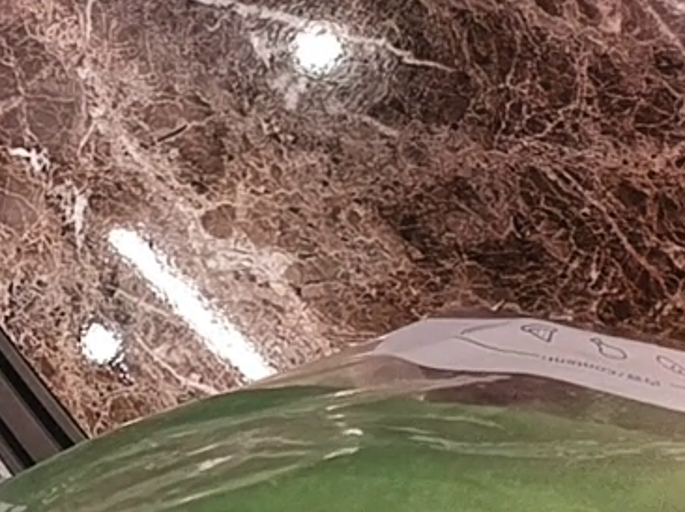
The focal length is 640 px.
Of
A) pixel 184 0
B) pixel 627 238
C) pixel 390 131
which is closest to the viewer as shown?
pixel 627 238

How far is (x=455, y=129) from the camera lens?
257mm

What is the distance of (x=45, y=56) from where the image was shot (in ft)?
1.02

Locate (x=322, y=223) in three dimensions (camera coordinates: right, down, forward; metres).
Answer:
(-0.008, -0.014, 0.269)

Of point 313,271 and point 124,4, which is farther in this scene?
point 124,4

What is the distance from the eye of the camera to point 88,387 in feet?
0.97

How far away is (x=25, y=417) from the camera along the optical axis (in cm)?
30.5

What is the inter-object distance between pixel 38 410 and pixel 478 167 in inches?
9.73

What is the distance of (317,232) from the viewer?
27.0 centimetres

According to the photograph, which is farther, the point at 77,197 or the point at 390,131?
the point at 77,197

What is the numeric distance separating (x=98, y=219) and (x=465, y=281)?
0.18 meters

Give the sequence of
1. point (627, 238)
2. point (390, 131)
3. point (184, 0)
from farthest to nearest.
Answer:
point (184, 0), point (390, 131), point (627, 238)

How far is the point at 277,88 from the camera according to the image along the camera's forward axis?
27.6cm

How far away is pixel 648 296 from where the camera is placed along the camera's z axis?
0.773ft

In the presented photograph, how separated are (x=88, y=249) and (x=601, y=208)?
0.770ft

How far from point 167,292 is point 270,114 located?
3.68 inches

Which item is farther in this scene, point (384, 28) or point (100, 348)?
point (100, 348)

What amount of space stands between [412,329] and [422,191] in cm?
5.6

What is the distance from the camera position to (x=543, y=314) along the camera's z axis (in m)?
0.25

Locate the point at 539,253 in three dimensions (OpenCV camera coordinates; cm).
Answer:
(7.8, 0.0, 24.7)

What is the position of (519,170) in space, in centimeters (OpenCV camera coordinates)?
(7.1, -3.3, 25.0)

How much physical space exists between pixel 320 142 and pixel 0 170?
0.18 metres

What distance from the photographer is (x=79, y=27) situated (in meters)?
0.30
